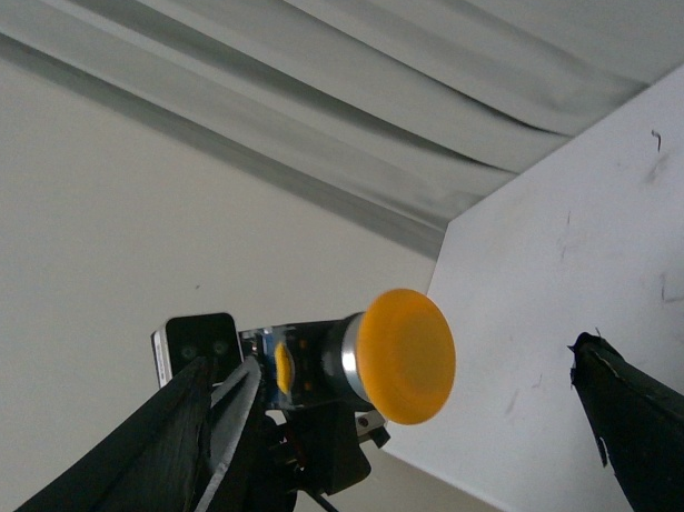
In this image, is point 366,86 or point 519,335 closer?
point 519,335

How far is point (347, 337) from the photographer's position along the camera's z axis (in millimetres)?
126

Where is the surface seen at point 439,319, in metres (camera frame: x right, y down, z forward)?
(0.028, 0.018, 0.126)

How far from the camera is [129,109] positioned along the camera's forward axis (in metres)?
0.857

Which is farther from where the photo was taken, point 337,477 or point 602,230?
point 602,230

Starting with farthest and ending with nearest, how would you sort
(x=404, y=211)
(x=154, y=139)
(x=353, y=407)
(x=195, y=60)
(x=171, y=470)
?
(x=404, y=211) → (x=154, y=139) → (x=195, y=60) → (x=353, y=407) → (x=171, y=470)

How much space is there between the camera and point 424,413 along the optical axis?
11.7 cm

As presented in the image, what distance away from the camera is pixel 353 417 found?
0.202m

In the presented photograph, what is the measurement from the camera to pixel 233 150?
895 mm

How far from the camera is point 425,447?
681mm

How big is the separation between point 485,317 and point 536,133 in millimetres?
277

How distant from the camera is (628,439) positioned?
0.083 m

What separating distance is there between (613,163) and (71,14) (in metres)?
0.796

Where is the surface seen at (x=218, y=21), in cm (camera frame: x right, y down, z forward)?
(-16.3, -30.9, 58.0)

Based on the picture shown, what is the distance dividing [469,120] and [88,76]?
2.380 ft

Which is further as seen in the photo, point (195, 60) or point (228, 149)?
point (228, 149)

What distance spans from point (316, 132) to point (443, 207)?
303 millimetres

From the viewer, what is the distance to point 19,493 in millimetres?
697

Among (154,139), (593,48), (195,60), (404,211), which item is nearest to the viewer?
(593,48)

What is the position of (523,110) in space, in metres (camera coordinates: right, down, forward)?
(0.244, -0.196, 0.595)

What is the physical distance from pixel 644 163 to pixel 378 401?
0.496 m

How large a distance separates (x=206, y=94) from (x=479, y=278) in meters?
0.563

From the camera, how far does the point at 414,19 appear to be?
19.50 inches
